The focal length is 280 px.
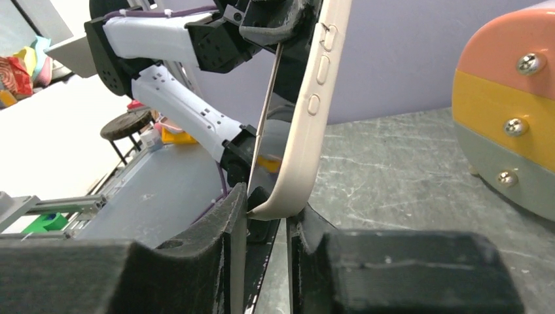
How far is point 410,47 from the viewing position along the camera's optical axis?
0.59 meters

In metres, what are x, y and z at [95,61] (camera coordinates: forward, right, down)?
(0.454, -0.303, -0.152)

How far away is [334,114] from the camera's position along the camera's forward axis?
72.4 centimetres

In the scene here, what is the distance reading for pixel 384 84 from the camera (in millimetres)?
652

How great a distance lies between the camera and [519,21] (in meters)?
0.28

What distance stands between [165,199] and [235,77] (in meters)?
0.35

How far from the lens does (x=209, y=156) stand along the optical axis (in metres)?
0.78

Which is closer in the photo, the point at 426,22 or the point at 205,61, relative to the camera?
the point at 205,61

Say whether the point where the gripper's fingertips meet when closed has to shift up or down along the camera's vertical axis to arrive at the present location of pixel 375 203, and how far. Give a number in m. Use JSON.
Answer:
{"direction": "down", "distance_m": 0.061}

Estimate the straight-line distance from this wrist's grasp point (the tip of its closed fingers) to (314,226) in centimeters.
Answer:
5.9

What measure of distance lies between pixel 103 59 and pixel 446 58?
0.64 metres

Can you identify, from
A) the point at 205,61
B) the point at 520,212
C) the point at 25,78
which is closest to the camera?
the point at 205,61

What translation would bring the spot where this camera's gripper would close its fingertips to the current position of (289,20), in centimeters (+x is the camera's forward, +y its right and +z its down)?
(0.3, 0.9, -9.2)

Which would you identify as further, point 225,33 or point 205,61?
point 205,61

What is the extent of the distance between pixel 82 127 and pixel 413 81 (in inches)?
110.34

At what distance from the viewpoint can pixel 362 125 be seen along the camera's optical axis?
0.67 m

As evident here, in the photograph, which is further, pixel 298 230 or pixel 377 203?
pixel 377 203

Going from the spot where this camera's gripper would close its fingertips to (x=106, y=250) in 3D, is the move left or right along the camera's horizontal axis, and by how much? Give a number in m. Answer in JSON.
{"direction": "left", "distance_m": 0.019}

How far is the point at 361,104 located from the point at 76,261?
2.317 ft

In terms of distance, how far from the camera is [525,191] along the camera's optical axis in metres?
0.35

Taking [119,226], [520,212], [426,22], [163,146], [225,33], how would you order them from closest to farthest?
[225,33]
[520,212]
[426,22]
[119,226]
[163,146]

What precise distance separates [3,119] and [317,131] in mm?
2838

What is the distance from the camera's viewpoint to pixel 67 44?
79.2cm

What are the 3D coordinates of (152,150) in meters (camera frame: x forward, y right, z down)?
(0.919, -0.421, -0.016)

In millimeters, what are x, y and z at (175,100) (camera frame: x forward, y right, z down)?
(466, -177, -91)

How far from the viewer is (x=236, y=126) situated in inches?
18.68

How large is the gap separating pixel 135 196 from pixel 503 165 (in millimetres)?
755
